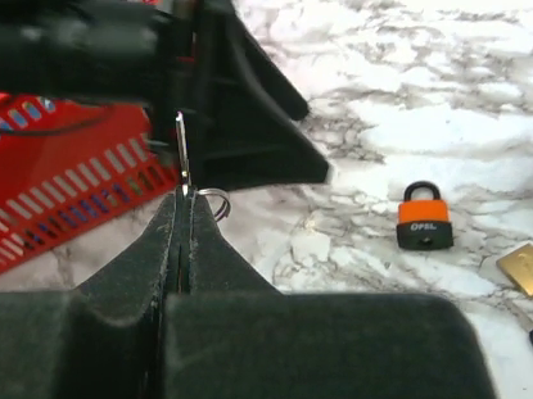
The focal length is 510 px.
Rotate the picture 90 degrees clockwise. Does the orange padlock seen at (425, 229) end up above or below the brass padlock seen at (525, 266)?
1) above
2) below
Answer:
1
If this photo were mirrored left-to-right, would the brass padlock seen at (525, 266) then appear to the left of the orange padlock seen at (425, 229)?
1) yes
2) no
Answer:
1
